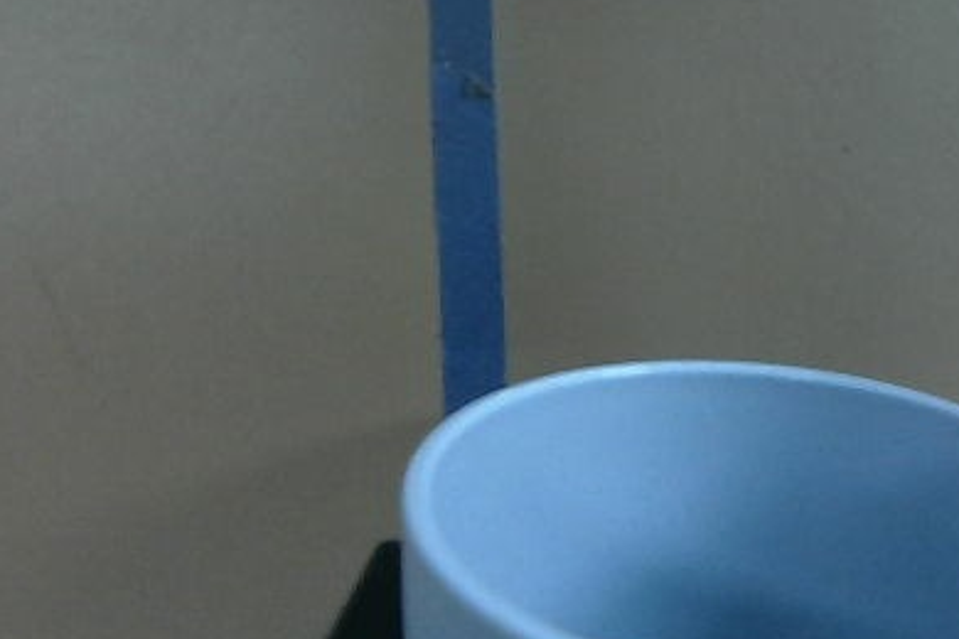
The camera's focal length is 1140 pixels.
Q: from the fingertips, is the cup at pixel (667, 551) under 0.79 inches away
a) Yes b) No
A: a
